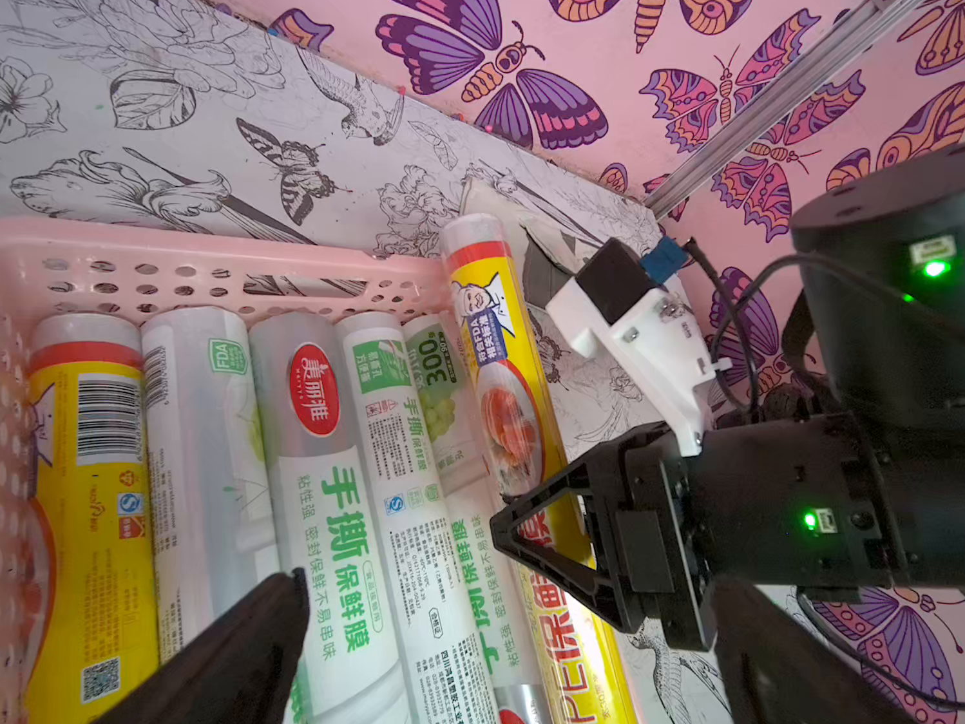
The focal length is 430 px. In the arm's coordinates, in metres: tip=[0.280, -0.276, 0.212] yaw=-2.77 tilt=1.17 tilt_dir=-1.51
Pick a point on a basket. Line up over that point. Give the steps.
Basket: pixel (35, 267)
Going straight down, the gripper lands at: (317, 638)
Offset right in the image ≈ -0.148 m
Offset up in the image ≈ 0.118 m
Image right, in the arm's axes = (cos(yaw), sin(yaw)) = (cos(-2.77), sin(-2.77)) = (-0.932, -0.363)
Image up, in the arm's axes = (-sin(yaw), cos(yaw)) = (0.363, -0.932)
Move = offset right × image right + offset up × image up = -0.148 × (-0.932, -0.363) + 0.118 × (0.363, -0.932) = (0.181, -0.056) m
New position = tip + move = (0.280, -0.276) + (0.181, -0.056) = (0.461, -0.332) m
Distance to move = √(0.181² + (-0.056)²) = 0.189 m
Lined up before moving (within 0.02 m)? 0.189 ≥ 0.02, so no
